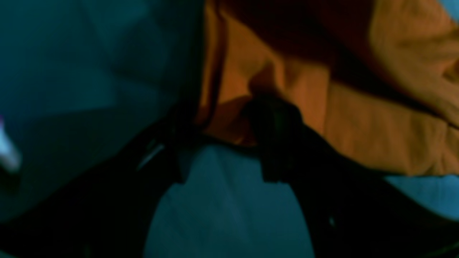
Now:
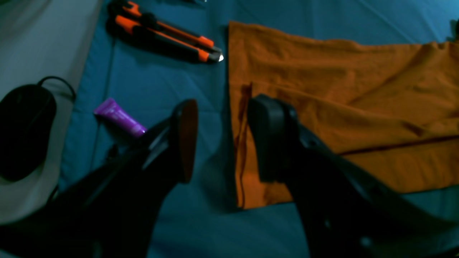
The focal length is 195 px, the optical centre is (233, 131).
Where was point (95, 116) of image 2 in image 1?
out of view
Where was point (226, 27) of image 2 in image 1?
out of view
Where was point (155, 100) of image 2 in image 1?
[32, 27]
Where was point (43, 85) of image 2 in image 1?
out of view
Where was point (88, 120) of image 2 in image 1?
out of view
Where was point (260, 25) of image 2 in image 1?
out of view
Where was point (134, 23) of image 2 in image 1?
out of view
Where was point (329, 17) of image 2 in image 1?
out of view
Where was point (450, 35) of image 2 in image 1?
out of view
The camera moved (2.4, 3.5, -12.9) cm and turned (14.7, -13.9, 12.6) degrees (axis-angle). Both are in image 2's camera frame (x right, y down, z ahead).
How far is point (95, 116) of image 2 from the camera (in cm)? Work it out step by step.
Match in image 1: out of view, so can't triangulate
Depth by eye: about 22.7 cm
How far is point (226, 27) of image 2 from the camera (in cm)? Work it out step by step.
Match in image 1: out of view, so can't triangulate
Depth by eye: about 28.1 cm
